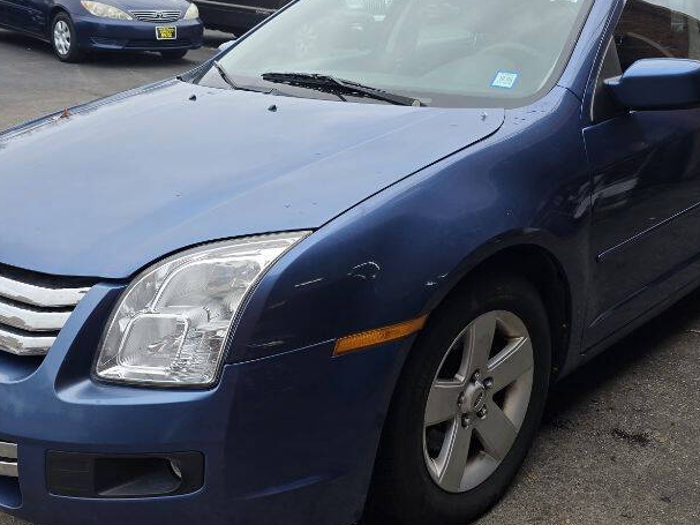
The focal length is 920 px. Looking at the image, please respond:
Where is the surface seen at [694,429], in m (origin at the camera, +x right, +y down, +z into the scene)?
(1.17, 0.56, 3.19)

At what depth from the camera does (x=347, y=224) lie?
206cm

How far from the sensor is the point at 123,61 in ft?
39.4

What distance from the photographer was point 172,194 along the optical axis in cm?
222

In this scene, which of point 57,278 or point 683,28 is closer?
point 57,278

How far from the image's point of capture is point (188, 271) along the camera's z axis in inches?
78.4

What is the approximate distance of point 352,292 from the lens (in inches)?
80.1

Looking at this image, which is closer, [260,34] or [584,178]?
[584,178]

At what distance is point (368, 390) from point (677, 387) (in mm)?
1833

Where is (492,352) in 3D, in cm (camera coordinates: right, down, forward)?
(39, 24, 253)

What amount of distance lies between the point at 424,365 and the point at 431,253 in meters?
0.28

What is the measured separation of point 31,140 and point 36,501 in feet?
3.89

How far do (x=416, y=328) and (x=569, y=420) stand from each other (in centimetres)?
129

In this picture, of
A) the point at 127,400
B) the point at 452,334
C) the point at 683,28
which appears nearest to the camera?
the point at 127,400

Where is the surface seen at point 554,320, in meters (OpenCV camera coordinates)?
(0.61, 0.17, 2.78)

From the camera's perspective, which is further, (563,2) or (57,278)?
(563,2)

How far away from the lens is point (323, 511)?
7.09 ft

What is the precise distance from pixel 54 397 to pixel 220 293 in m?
0.42

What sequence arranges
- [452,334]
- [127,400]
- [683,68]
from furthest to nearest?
[683,68] > [452,334] > [127,400]

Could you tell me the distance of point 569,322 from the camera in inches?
110

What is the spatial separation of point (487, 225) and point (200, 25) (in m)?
10.1

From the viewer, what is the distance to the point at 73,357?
1961mm

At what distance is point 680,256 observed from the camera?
340 centimetres
